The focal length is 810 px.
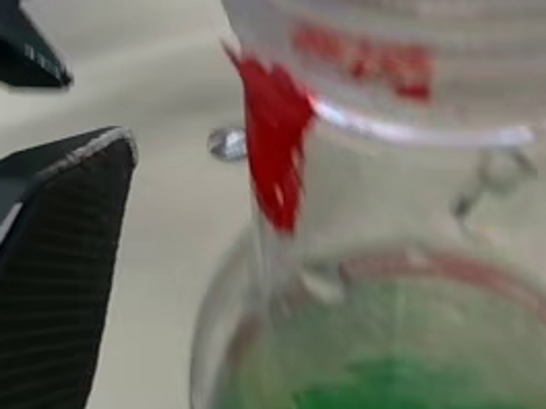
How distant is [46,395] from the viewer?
0.078 m

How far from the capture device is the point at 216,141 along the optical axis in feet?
0.978

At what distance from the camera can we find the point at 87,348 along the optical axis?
0.088 meters

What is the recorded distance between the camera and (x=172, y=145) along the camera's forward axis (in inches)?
11.64

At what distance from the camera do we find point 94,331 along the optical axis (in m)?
0.090

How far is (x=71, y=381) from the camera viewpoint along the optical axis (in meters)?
0.084
